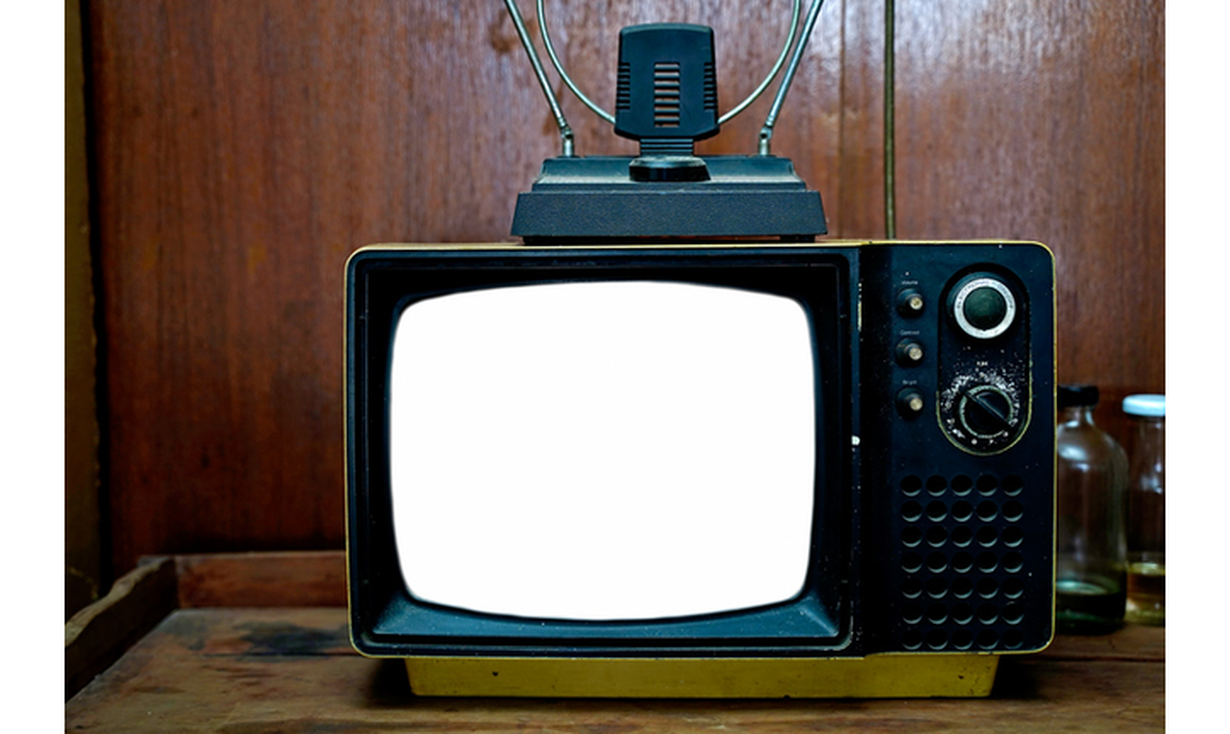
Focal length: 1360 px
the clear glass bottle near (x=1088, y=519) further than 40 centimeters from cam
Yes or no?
Yes.
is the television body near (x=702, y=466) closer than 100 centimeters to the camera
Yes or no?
Yes.
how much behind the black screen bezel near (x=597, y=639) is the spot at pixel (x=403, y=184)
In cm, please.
Just about 24.0 centimeters.
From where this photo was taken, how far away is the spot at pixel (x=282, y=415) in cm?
Estimated at 104.4 centimeters.
